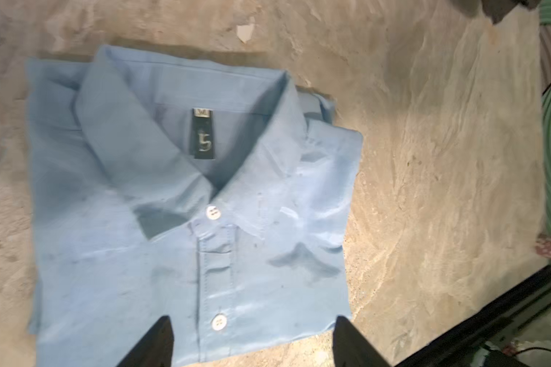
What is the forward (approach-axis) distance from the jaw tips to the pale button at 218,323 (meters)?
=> 0.062 meters
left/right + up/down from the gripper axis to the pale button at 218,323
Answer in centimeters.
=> left: 2.3 centimeters, down: 8.4 centimeters
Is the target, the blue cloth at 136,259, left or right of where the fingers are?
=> left
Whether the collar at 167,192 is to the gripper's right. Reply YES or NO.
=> NO
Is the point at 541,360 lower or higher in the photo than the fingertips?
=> lower
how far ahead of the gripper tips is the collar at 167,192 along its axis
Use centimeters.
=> 9.4 centimeters
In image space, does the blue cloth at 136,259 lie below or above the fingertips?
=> above
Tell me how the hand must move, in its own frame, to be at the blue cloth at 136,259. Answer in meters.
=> left: 0.083 meters, down: 0.038 meters, forward: 0.078 meters
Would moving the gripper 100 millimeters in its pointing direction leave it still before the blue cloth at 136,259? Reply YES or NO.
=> NO
